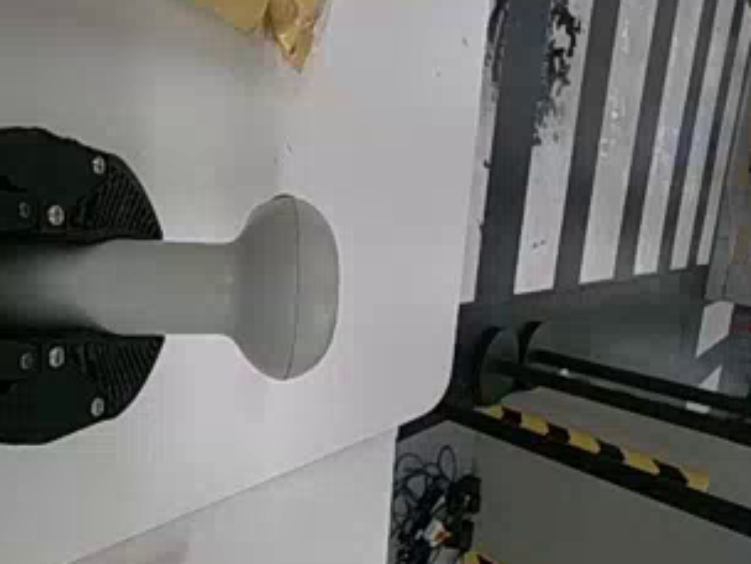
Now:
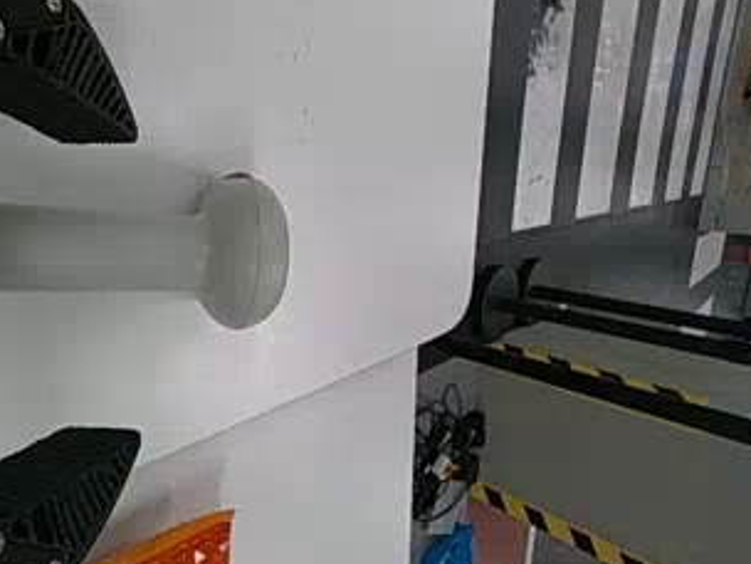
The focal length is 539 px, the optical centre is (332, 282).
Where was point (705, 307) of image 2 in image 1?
[711, 378]
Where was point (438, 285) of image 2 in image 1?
[416, 371]
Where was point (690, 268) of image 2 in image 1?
[697, 337]
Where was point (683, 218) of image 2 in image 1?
[689, 287]
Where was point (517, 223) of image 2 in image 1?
[519, 286]
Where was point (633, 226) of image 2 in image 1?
[638, 293]
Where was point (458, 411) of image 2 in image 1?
[452, 475]
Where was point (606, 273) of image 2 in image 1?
[610, 339]
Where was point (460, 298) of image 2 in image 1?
[440, 381]
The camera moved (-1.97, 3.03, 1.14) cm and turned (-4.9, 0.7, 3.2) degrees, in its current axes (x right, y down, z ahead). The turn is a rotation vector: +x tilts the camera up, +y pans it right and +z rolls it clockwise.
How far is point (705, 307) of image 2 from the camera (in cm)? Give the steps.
Same point in image 1: (711, 378)
Lens distortion: small
With the camera's turn undone = (711, 378) rotated by (4.9, -0.7, -3.2) degrees = (701, 310)
Parallax in x = 701 - 705 = -4 px, too small to triangulate
Depth by eye: about 662.8 cm
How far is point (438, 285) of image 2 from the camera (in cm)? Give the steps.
Same point in image 1: (416, 371)
Lens distortion: small
With the camera's turn undone = (416, 371) rotated by (4.9, -0.7, -3.2) degrees = (412, 320)
Parallax in y = 320 - 285 = 35 px
Pixels from centre = 320 - 282 = 38 px
Depth = (focal length * move down - pixels from centre * move ahead) / parallax = (539 * 3.03 - 38 * 1.14) / 35 = (1633.17 - 43.32) / 35 = 1589.85 / 35 = 45.4 cm
